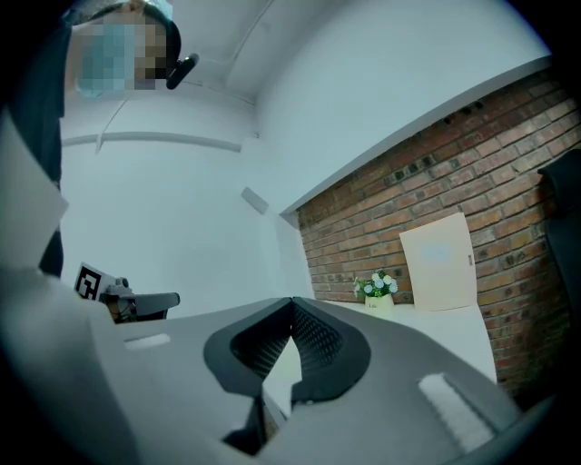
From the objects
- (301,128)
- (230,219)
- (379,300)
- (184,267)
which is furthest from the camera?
(230,219)

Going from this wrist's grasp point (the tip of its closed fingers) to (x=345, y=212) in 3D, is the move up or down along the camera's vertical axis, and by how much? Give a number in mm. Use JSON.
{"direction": "up", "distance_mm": 151}

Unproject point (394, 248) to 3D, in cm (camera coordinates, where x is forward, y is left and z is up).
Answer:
(52.6, -44.4, -7.7)

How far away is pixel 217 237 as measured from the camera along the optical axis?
0.812 m

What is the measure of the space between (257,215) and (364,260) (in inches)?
31.08

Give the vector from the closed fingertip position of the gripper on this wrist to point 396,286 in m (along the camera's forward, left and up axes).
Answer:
(0.344, -0.414, -0.168)

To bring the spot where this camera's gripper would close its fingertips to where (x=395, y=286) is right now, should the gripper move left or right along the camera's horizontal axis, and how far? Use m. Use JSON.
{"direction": "right", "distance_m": 0.410}

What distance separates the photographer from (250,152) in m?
1.009

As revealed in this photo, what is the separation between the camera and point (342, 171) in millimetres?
595

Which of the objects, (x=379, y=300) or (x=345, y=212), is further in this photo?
(x=345, y=212)

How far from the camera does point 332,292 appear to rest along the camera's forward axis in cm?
79.6

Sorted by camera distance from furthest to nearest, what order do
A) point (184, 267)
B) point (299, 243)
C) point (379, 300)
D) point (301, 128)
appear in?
1. point (299, 243)
2. point (301, 128)
3. point (184, 267)
4. point (379, 300)

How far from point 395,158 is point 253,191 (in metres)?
0.850

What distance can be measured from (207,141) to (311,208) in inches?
40.00

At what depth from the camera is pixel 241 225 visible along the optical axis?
0.935 m

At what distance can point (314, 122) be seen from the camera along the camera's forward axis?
2.137 ft

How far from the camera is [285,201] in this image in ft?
2.957

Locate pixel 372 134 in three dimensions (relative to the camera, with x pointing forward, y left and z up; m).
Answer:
(0.433, -0.310, 0.377)

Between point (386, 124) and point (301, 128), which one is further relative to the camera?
point (301, 128)

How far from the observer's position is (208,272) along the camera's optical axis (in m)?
0.715

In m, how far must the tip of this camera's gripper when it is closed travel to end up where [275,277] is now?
0.868

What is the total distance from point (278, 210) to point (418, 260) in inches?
33.33

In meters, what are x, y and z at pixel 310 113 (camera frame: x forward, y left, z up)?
(0.666, -0.102, 0.690)

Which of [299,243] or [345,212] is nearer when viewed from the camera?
[345,212]

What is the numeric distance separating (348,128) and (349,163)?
6.62 inches

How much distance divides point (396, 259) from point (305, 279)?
0.595 m

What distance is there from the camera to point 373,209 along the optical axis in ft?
1.966
